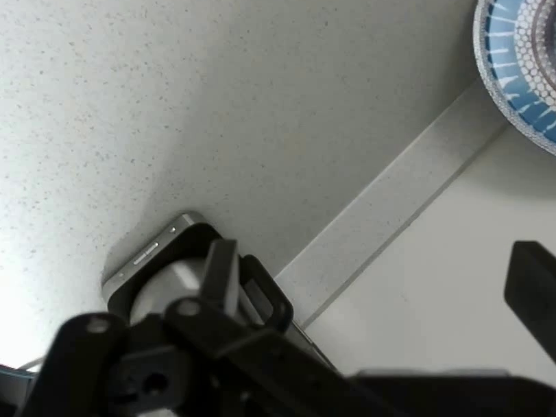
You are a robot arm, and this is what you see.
Check which of the spot at x=238, y=24 and the spot at x=499, y=354 is farther from the camera. Format: JSON -> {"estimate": "spot at x=499, y=354"}
Check which of the spot at x=260, y=365 and the spot at x=183, y=184 is farther from the camera. Format: JSON -> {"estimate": "spot at x=183, y=184"}
Give me the range from the camera to the spot at x=361, y=3. (Unit: millimetres) Format: JSON -> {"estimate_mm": 668}
Distance, the spot at x=361, y=3 to the spot at x=499, y=354? (Unit: millimetres) Format: JSON -> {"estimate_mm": 505}
Depth estimate for the spot at x=140, y=221, please. (Unit: millimetres) Format: JSON -> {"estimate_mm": 646}
Distance of the spot at x=115, y=203 from camera < 1200 millimetres? Format: JSON -> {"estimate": true}
how far is the spot at x=115, y=203 from the spot at x=238, y=24 in real life
(Unit: millimetres) Format: JSON -> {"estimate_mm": 259}
